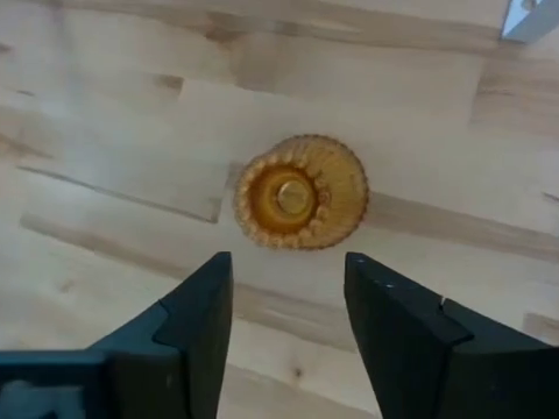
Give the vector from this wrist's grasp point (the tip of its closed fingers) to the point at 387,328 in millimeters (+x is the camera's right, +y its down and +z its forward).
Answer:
(18, 8, -27)

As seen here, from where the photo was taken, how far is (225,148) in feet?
0.802

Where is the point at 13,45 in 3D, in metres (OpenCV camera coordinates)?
(-0.201, -0.124, 0.274)

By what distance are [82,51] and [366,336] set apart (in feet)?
0.900

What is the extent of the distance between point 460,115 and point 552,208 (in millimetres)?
68

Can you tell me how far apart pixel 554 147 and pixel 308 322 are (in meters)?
0.167

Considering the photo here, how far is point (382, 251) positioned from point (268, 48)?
142 mm

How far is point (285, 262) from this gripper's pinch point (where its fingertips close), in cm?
13.1

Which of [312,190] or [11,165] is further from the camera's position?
[11,165]

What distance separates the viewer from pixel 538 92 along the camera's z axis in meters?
0.204

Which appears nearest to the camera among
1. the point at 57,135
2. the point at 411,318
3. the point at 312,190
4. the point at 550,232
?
the point at 411,318

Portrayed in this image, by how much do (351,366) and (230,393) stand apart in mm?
84

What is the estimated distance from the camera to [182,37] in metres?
0.246

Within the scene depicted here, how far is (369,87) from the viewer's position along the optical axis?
0.732 feet

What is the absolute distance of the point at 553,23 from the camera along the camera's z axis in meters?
0.175

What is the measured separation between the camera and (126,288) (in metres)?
0.267

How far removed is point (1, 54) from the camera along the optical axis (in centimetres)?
27.6

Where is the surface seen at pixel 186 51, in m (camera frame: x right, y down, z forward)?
(-0.061, -0.104, 0.246)

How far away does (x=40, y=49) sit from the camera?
26.9cm

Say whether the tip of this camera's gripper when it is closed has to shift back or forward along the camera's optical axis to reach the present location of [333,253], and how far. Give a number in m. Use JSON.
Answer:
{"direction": "forward", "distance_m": 0.124}

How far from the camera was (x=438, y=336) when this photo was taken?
65 mm

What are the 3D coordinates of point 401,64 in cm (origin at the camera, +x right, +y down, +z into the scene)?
(6.9, -8.2, 21.8)

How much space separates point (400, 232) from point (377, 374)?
0.148 meters

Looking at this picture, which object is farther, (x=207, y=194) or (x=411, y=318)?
(x=207, y=194)

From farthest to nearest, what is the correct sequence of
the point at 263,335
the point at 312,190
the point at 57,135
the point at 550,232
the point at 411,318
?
the point at 57,135
the point at 263,335
the point at 550,232
the point at 312,190
the point at 411,318

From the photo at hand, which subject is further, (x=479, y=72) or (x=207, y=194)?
(x=207, y=194)

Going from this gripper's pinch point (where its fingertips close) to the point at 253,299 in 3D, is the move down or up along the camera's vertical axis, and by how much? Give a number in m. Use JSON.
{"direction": "down", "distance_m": 0.040}
